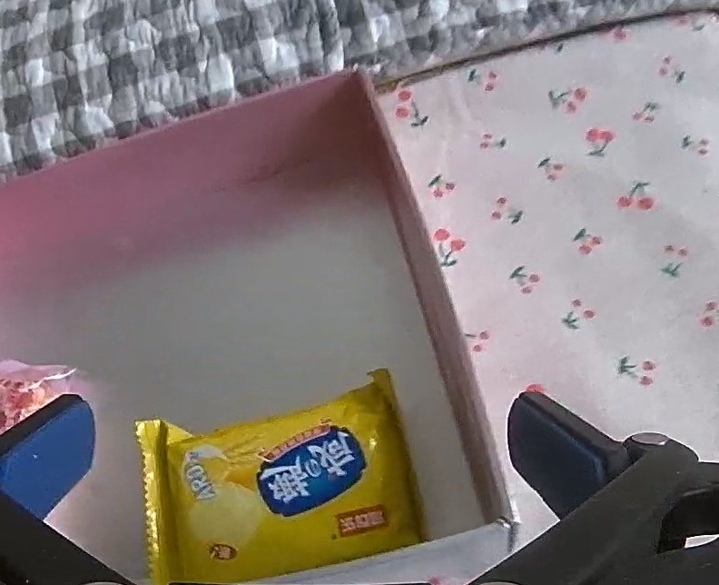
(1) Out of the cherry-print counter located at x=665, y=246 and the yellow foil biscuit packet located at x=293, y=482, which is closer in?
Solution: It looks like the yellow foil biscuit packet is nearer.
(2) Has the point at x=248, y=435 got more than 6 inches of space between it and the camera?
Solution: Yep.
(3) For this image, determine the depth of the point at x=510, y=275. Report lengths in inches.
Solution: Depth: 10.1 inches.
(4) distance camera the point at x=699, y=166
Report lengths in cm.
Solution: 26.2 centimetres.
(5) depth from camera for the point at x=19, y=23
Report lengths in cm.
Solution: 32.1 centimetres or so.
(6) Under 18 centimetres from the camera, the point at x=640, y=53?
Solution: Nope.
